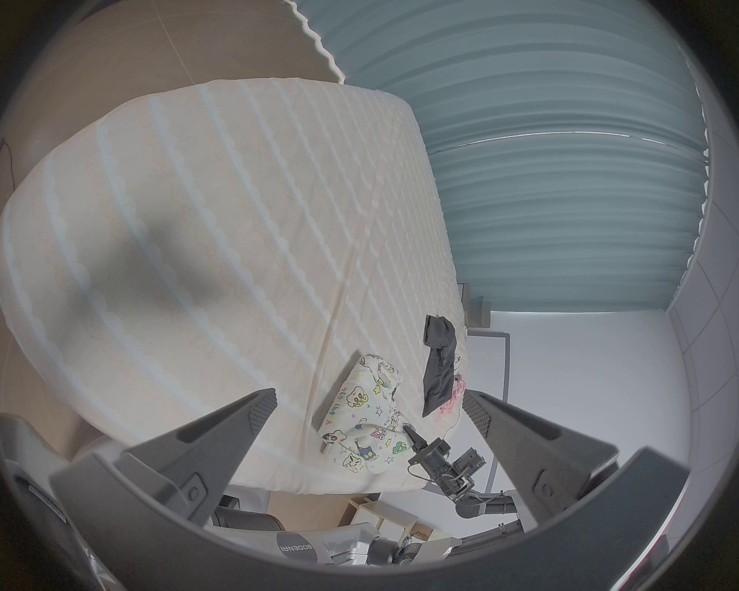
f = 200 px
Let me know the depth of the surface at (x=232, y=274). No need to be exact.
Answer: 22 cm.
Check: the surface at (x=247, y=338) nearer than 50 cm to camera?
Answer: Yes.
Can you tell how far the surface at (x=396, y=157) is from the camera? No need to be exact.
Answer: 63 cm.
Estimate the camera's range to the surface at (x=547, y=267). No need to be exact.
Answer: 135 cm.
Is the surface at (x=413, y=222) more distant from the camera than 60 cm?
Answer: Yes.
